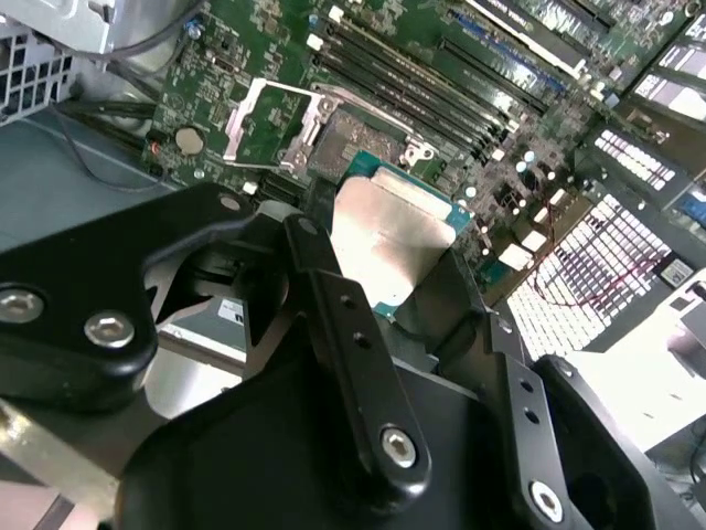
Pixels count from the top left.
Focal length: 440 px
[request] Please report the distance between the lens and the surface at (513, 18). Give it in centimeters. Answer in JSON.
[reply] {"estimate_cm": 22.1}
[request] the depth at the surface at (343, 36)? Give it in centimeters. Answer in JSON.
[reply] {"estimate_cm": 28.4}
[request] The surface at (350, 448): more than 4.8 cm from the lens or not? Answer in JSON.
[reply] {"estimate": true}
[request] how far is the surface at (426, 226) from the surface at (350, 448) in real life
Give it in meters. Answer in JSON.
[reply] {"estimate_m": 0.097}
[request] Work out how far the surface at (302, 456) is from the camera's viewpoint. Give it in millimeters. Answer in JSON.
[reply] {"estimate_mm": 61}
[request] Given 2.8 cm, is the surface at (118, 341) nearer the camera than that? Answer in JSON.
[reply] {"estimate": false}
